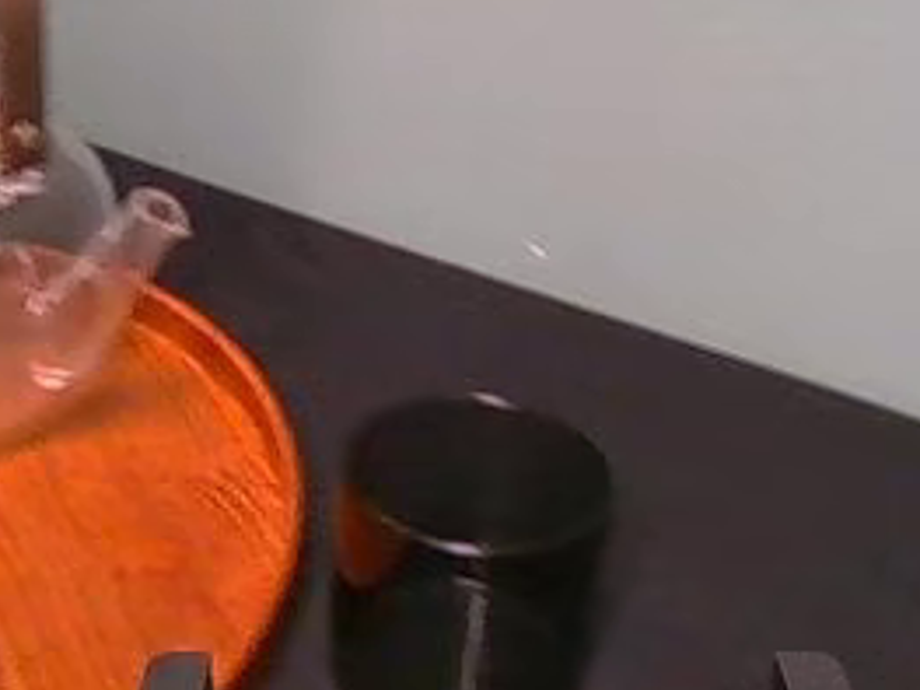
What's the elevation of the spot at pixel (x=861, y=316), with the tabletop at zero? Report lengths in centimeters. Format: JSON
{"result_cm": 2.5}
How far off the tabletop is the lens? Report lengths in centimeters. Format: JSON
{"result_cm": 23.8}
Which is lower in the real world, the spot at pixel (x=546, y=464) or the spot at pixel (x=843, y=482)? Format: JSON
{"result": "spot at pixel (x=843, y=482)"}
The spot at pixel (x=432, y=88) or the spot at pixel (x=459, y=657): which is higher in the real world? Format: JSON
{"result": "spot at pixel (x=432, y=88)"}
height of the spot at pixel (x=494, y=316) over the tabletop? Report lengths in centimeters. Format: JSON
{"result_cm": 0.0}
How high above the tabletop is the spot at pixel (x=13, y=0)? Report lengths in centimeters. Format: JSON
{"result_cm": 13.9}
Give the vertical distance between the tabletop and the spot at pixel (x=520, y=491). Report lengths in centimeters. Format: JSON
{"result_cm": 3.6}
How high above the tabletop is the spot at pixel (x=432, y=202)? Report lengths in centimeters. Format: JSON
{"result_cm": 1.9}
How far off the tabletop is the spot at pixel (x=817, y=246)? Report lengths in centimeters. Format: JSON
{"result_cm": 4.6}
